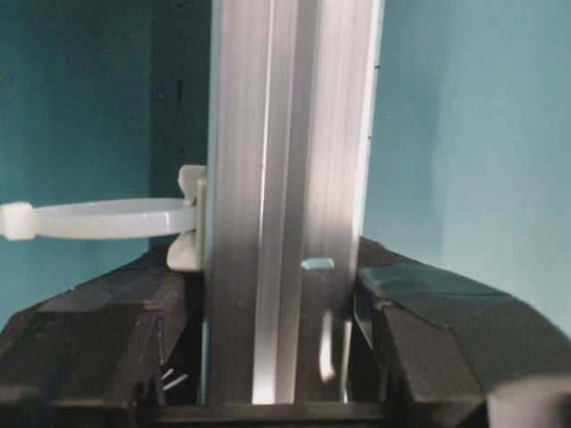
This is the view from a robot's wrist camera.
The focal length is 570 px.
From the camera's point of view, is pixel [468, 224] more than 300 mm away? no
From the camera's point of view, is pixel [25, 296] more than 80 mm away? yes
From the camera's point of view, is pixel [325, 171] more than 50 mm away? yes
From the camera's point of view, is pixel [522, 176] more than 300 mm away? no
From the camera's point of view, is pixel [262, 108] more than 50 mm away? yes
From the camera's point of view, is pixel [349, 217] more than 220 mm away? no
